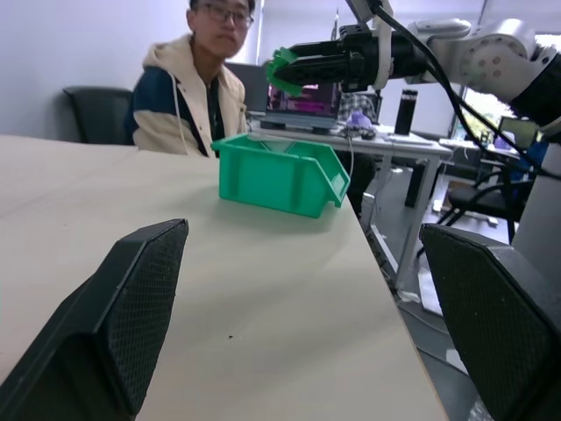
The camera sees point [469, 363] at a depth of 7.8 cm.
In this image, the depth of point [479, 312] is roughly 7.4 cm.
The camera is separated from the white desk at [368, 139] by 120.8 cm.
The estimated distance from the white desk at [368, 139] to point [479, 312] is 119.6 cm.
